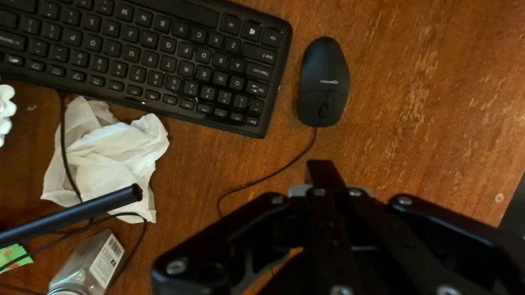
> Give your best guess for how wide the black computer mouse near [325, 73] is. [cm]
About 5.8 cm.
